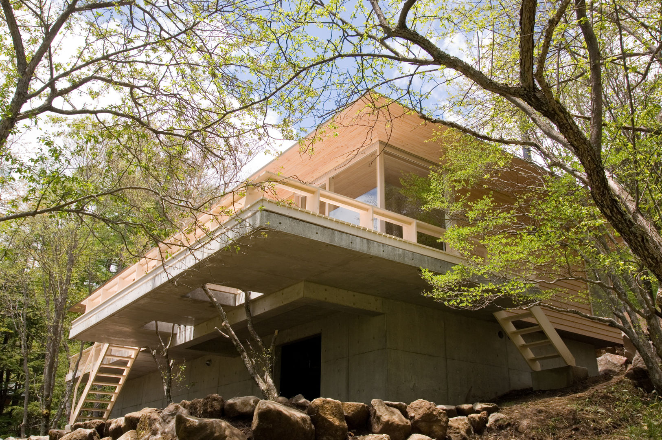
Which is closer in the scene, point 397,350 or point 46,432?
point 397,350

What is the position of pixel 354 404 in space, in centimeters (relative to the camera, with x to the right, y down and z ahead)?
(33, 255, 703)

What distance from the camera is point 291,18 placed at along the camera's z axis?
6.09 m

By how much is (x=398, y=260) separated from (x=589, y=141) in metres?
4.08

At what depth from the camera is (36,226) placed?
14672 mm

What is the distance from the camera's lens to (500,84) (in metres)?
5.07

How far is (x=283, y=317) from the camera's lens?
10953 millimetres

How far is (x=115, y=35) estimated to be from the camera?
710 cm

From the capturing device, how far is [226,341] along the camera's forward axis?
1277 centimetres

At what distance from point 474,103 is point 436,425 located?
5312 millimetres

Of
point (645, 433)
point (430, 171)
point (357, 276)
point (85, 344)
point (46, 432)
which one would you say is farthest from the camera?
point (85, 344)

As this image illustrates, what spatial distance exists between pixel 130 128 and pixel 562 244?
662cm

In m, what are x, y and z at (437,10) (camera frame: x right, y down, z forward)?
(1.34, -2.65, 6.45)

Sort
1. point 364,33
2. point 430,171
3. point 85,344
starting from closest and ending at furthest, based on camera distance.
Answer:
point 364,33 < point 430,171 < point 85,344

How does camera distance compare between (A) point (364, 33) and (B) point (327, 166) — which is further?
(B) point (327, 166)

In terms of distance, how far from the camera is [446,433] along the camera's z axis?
282 inches

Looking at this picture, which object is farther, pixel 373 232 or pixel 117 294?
pixel 117 294

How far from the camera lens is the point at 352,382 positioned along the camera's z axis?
10.0 meters

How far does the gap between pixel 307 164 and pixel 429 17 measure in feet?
19.2

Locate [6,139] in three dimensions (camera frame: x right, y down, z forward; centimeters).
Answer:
(-399, -99, 626)

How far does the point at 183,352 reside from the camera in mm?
14406

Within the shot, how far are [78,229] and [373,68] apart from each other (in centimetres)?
1180

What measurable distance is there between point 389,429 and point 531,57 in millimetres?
4848
